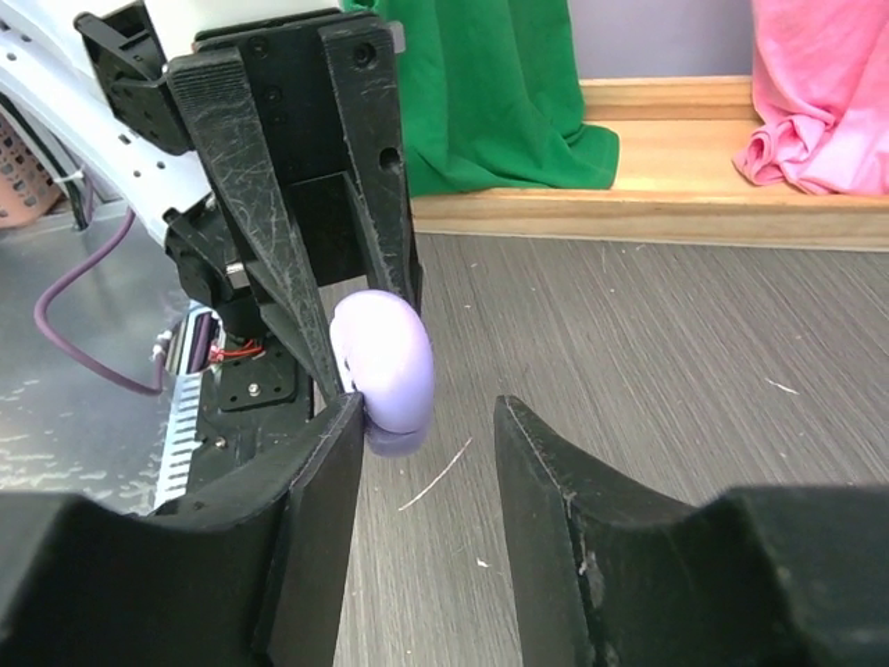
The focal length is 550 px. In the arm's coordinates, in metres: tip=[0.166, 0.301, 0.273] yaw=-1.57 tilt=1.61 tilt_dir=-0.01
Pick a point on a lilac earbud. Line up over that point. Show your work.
Lilac earbud: at (378, 334)
Going straight down, the gripper lands at: (429, 405)
Offset right in the picture ≈ -0.012 m
Offset up in the picture ≈ 0.012 m
Picture right, in the arm's axes = (cos(yaw), sin(yaw)) = (cos(-1.57), sin(-1.57)) = (0.001, -1.000)
Picture up, in the arm's axes = (-sin(yaw), cos(yaw)) = (1.000, 0.001)
Move = offset right · picture right + offset up · picture up = -0.012 · (0.001, -1.000) + 0.012 · (1.000, 0.001) = (0.012, 0.012) m
New position = tip + move = (0.166, 0.301) + (0.012, 0.012) = (0.178, 0.313) m
Distance to move = √(0.012² + 0.012²) = 0.017 m
Lined up before moving (within 0.02 m)? 0.017 < 0.02, so yes
